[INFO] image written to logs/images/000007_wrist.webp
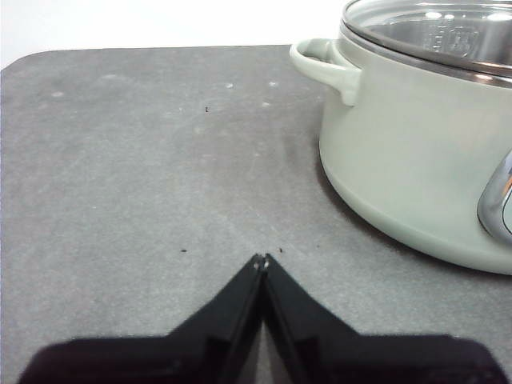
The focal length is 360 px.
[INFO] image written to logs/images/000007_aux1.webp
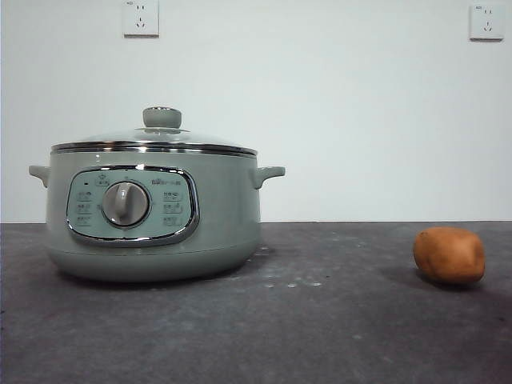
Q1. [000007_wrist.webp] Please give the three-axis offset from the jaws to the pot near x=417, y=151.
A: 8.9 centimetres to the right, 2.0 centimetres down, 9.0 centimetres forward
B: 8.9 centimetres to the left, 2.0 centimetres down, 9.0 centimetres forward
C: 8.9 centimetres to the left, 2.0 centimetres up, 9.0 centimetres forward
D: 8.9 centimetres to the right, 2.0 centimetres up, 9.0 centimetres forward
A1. D

